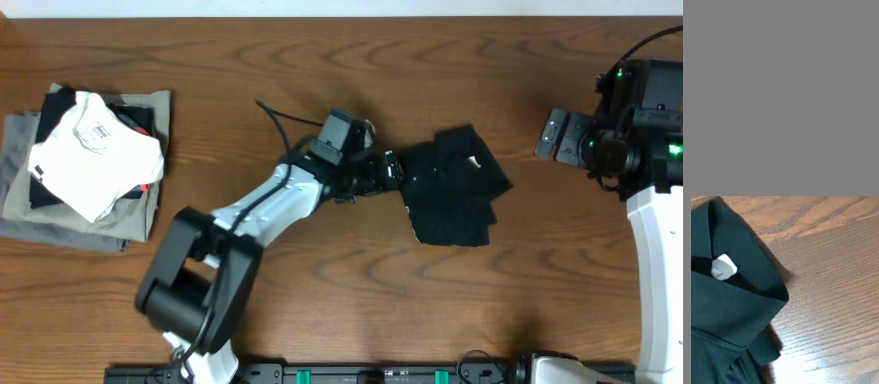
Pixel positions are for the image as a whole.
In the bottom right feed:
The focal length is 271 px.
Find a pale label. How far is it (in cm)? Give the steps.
Pixel: (721, 267)
Edge pixels: (716, 257), (728, 278)
Apparent size = √((728 − 716)² + (278 − 257)²) = 24 px
Actual size ≈ 2.9 cm
Distance from the camera = focal length × actual size / apparent size = 271 × 2.9 / 24 = 32.7 cm
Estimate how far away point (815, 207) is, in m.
0.343
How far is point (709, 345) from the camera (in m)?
0.283
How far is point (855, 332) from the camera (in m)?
0.327
